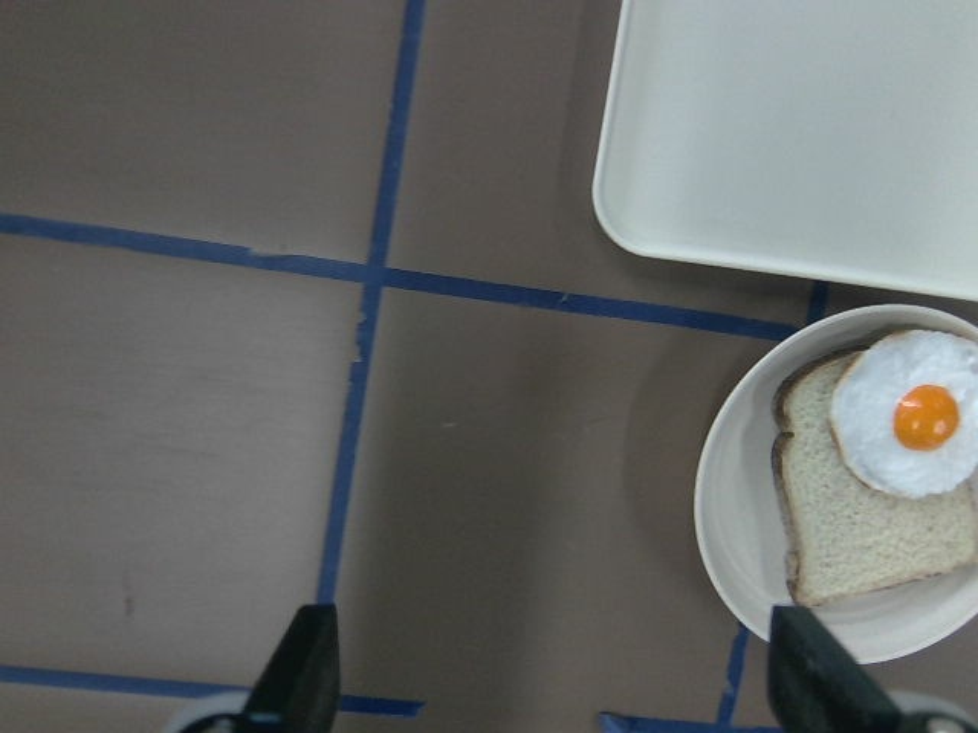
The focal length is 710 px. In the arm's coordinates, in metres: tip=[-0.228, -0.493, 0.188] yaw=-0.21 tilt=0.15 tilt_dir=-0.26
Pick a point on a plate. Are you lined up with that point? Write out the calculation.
Plate: pixel (732, 519)
Spot straight below the gripper: (457, 428)
Gap right in the picture ≈ 0.150 m
Gap up in the picture ≈ -0.057 m
Picture right, in the arm's axes = (cos(yaw), sin(yaw)) = (cos(-0.21), sin(-0.21)) = (0.978, -0.208)
Picture up, in the arm's axes = (-sin(yaw), cos(yaw)) = (0.208, 0.978)
Move = gap right × picture right + gap up × picture up = 0.150 × (0.978, -0.208) + (-0.057) × (0.208, 0.978) = (0.135, -0.087) m
Target = tip + move = (-0.228, -0.493) + (0.135, -0.087) = (-0.093, -0.580) m
Length of the move = √(0.135² + (-0.087)²) = 0.161 m
Lined up (within 0.02 m)? 0.161 ≥ 0.02, so no
